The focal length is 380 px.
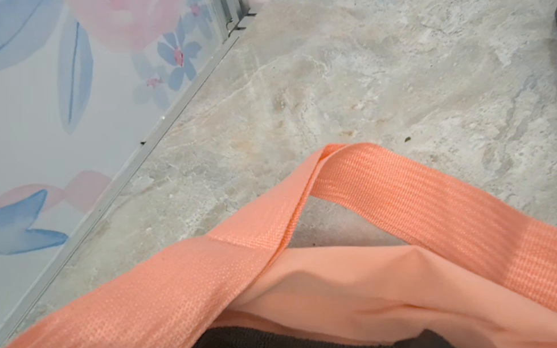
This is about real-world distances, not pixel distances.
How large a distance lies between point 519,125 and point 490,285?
152 millimetres

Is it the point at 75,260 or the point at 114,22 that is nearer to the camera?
the point at 75,260

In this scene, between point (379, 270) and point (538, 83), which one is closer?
point (379, 270)

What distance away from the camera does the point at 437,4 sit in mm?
360

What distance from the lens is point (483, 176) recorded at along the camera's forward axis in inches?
8.70

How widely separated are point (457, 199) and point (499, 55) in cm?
17.0

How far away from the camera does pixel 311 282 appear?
15.3 centimetres

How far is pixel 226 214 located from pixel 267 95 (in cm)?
11.7

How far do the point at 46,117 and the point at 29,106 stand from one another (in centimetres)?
1.4

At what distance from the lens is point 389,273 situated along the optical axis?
0.482 feet

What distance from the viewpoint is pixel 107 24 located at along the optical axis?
368 millimetres

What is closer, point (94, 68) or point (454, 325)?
point (454, 325)

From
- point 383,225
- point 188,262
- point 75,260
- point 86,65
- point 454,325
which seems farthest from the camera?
point 86,65

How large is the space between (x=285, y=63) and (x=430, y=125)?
5.91 inches

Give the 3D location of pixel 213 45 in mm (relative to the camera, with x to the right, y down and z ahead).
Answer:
(-77, -145, 497)

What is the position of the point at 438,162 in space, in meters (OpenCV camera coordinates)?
(0.103, -0.006, 0.237)

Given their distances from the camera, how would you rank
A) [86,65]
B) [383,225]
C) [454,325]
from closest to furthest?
[454,325] < [383,225] < [86,65]

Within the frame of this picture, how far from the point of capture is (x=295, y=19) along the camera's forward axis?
1.330ft

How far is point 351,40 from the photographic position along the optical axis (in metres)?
0.356

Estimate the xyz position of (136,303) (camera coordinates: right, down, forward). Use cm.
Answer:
(-4.9, 4.3, 13.6)

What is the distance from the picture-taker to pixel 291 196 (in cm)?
18.0

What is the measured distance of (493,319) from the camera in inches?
4.78

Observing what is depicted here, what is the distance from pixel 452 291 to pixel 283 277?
66 mm
